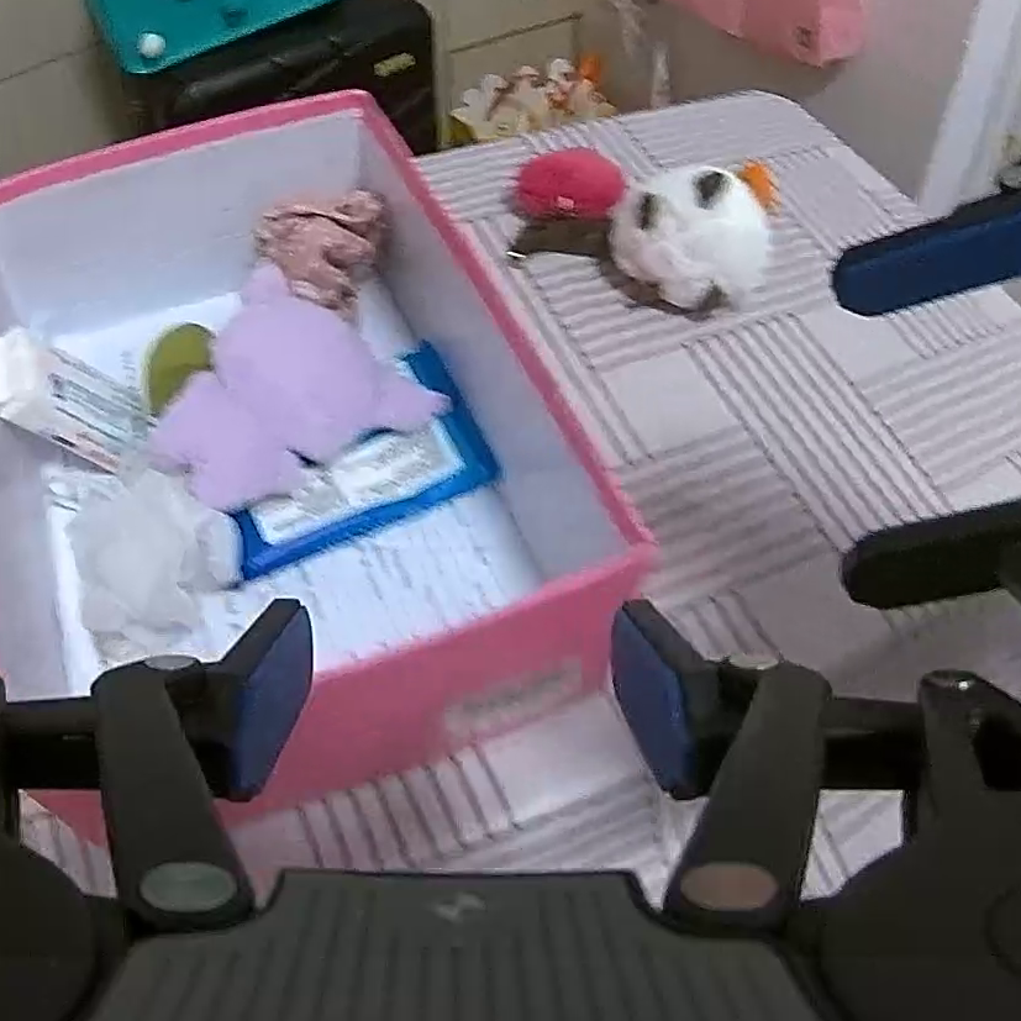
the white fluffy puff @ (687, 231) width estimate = 0.085m
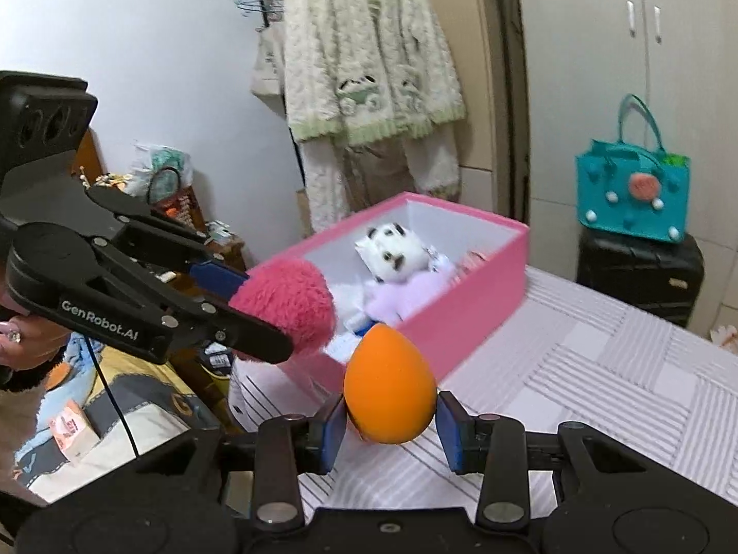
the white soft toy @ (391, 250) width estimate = 0.070m
